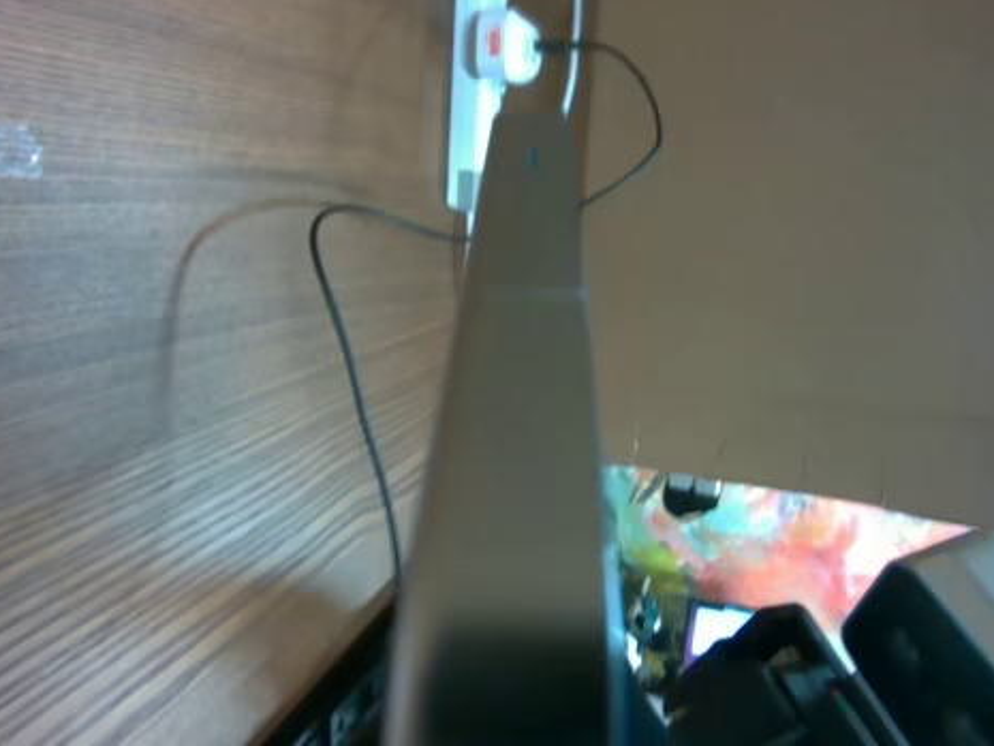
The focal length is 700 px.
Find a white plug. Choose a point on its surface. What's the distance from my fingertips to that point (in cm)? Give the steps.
Where the fingertips would meet: at (515, 608), depth ~ 9.5 cm
White plug: at (505, 30), depth ~ 50.0 cm
Ahead = object depth - fingertip depth = 50.0 - 9.5 = 40.5 cm
Right of the fingertips ~ -1.1 cm
Down from the fingertips ~ -27.4 cm
Straight-line distance = sqrt(ahead**2 + right**2 + down**2) = sqrt(40.5**2 + (-1.1)**2 + (-27.4)**2) = 48.9 cm
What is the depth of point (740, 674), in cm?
17.8
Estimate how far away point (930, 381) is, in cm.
86.2
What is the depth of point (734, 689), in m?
0.173
